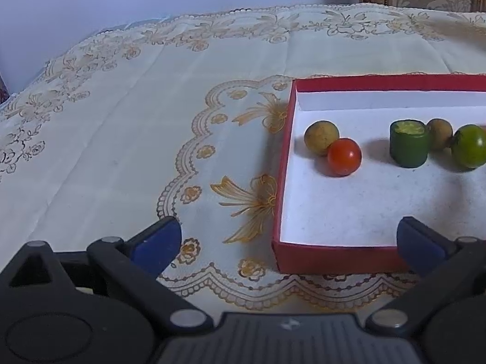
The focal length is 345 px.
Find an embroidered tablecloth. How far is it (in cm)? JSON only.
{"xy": [115, 121], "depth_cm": 35.3}
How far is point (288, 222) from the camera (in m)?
0.227
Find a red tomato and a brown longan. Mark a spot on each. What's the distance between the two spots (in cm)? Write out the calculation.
Red tomato: at (344, 157), depth ≈ 24.9 cm
Brown longan: at (321, 136), depth ≈ 26.4 cm
Gap across the image ≈ 2.2 cm
Depth gap = 26.4 − 24.9 = 1.5 cm
Total distance = √(gap across the image² + depth gap²) = √(2.2² + 1.5²) = 2.7 cm
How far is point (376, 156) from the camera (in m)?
0.271
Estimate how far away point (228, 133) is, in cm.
31.5
